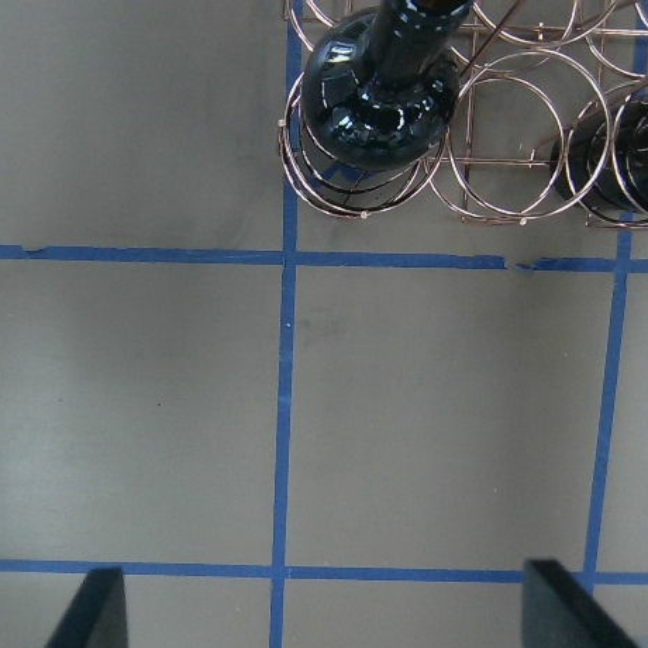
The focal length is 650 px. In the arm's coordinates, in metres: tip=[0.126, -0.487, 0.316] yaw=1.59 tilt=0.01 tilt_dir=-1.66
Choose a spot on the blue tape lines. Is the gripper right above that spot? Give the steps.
Blue tape lines: at (282, 423)
Where the gripper would land: (293, 378)
Offset right in the image ≈ -0.009 m
Offset up in the image ≈ -0.033 m
Image right, in the arm's axes = (cos(yaw), sin(yaw)) = (cos(1.59), sin(1.59)) = (-0.019, 1.000)
Image up, in the arm's axes = (-sin(yaw), cos(yaw)) = (-1.000, -0.019)
Move = offset right · image right + offset up · image up = -0.009 · (-0.019, 1.000) + (-0.033) · (-1.000, -0.019) = (0.033, -0.008) m
New position = tip + move = (0.126, -0.487) + (0.033, -0.008) = (0.159, -0.495) m
Distance to move = √(0.033² + (-0.008)²) = 0.034 m
Lined up (within 0.02 m)? 0.034 ≥ 0.02, so no
